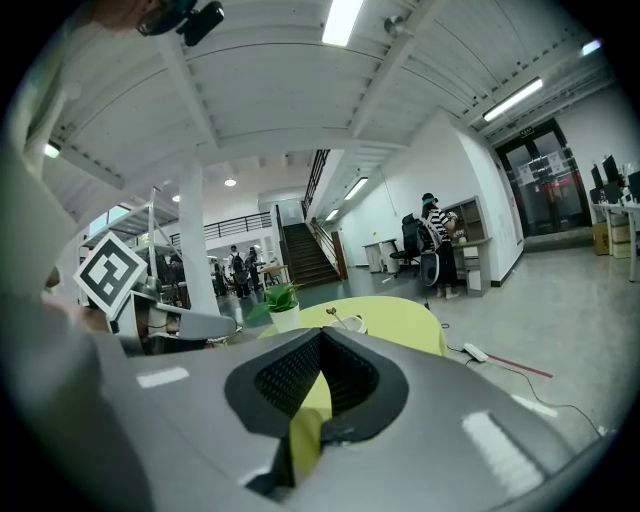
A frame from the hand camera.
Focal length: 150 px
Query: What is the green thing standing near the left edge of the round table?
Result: It is a leafy plant in a white pot.
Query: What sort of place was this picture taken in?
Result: It was taken in a large indoor workspace with white walls, a high ceiling and a staircase.
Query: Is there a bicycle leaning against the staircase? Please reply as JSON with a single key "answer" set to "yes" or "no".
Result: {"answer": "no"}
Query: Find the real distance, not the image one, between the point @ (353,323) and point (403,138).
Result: approx. 343 centimetres
